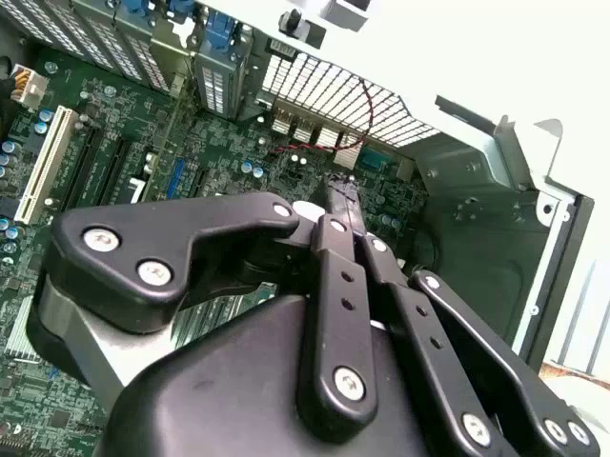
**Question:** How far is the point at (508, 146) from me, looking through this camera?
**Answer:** Around 19.3 centimetres.

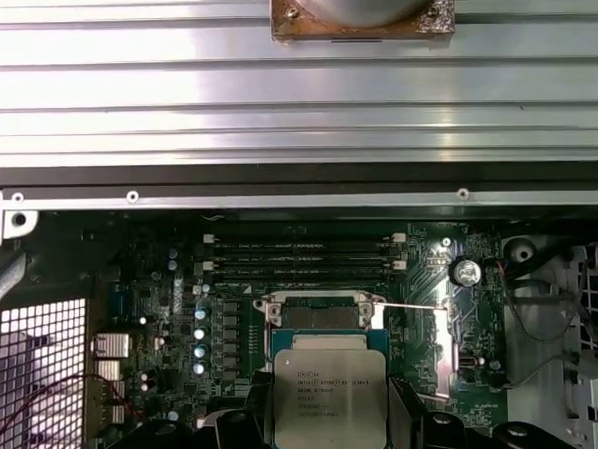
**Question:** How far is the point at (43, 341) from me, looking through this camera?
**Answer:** Around 23.4 centimetres.

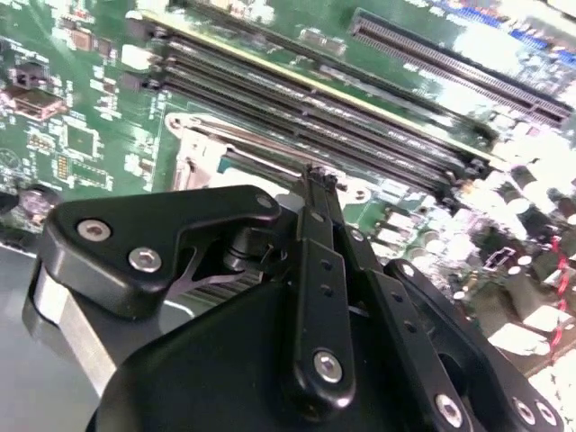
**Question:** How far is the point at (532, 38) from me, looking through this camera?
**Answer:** Around 12.0 centimetres.

